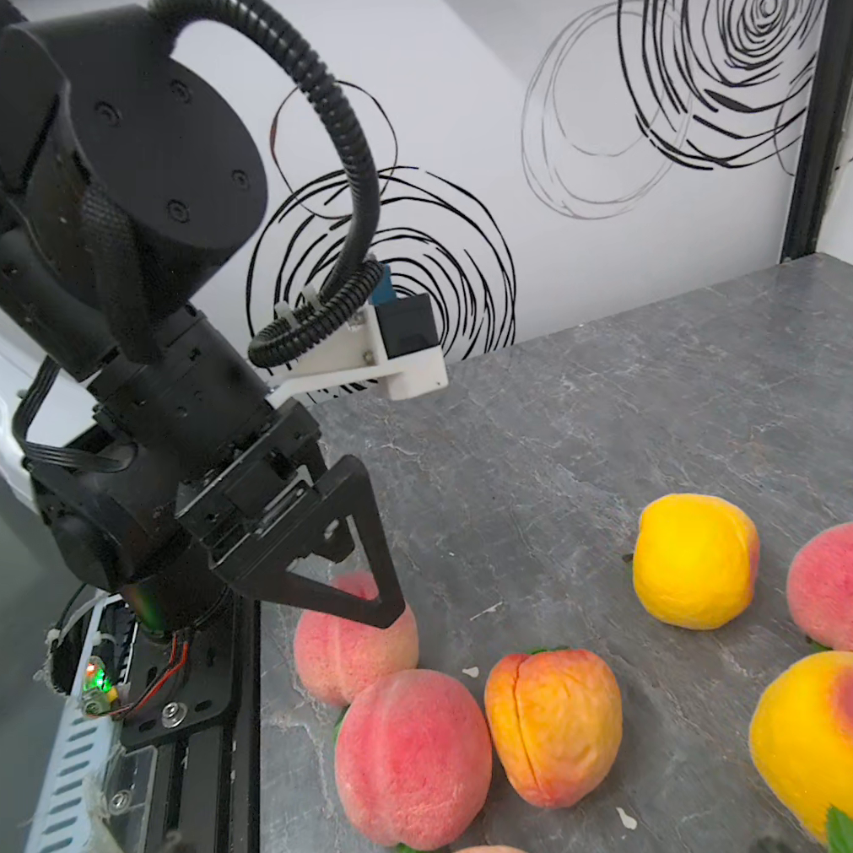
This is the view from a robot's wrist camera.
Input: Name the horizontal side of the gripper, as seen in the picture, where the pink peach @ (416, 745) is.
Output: Left.
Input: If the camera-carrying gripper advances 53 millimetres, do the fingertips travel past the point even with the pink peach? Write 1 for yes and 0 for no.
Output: 0
